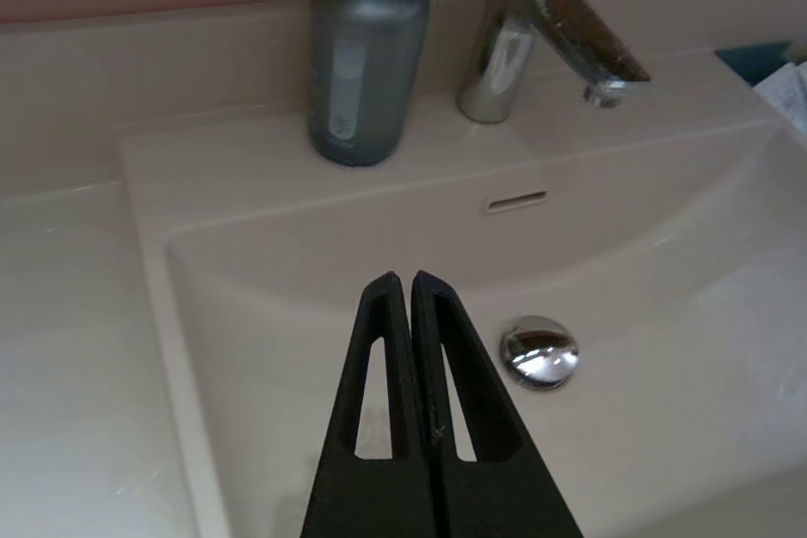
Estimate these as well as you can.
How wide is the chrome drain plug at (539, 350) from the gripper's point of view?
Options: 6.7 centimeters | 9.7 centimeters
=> 6.7 centimeters
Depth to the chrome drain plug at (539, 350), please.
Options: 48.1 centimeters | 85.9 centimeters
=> 48.1 centimeters
